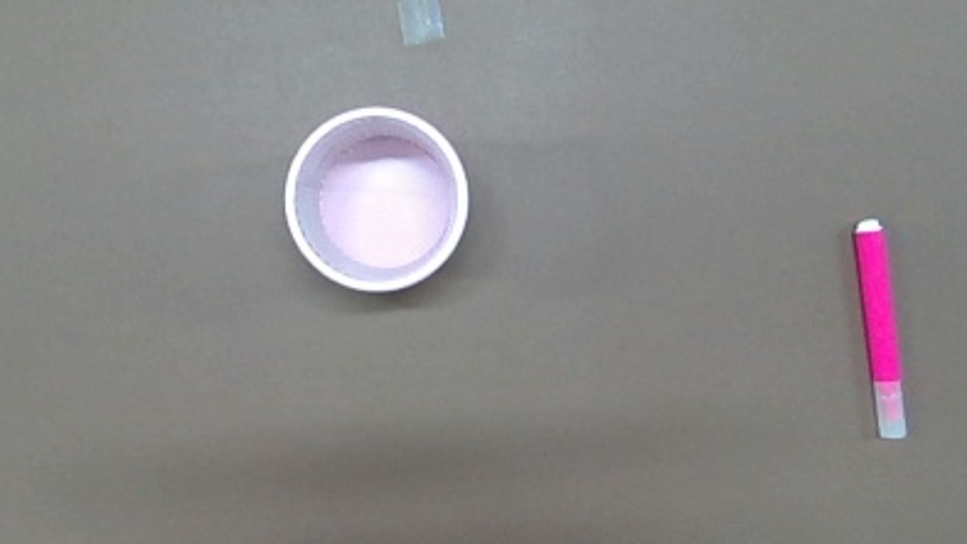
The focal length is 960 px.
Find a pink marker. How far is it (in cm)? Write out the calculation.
Position in the image: (869, 240)
Edge pixels: (868, 219), (892, 437)
Size in the image = sqrt((892 - 868)**2 + (437 - 219)**2) = 219 px
Physical size ~ 13.3 cm
Depth = focal length * physical size / size in the image = 960 * 13.3 / 219 = 58.3 cm
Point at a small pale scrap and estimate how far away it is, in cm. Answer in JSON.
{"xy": [421, 25], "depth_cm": 55.1}
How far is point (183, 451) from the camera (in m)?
0.584
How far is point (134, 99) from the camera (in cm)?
55.9
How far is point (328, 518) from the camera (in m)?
0.588
